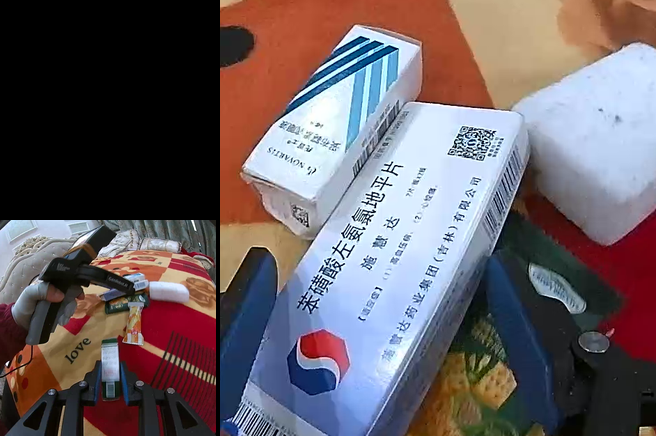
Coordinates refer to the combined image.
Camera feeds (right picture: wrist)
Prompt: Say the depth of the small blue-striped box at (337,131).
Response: roughly 13.0 centimeters

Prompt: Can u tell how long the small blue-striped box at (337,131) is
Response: roughly 7.7 centimeters

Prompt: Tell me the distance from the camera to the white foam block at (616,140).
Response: roughly 12.8 centimeters

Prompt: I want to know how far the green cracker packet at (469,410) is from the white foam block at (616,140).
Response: roughly 9.7 centimeters

